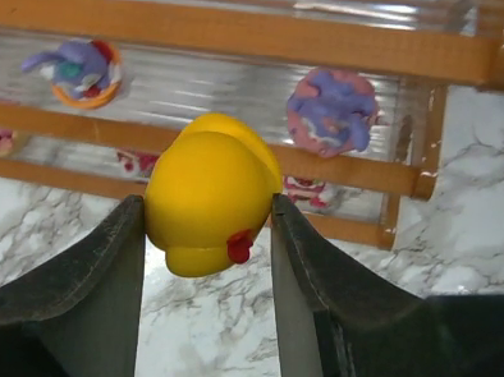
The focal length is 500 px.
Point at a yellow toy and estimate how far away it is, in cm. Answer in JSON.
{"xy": [212, 175], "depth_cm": 13.3}
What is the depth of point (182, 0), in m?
0.246
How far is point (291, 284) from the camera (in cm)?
8.3
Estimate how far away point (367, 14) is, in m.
0.234
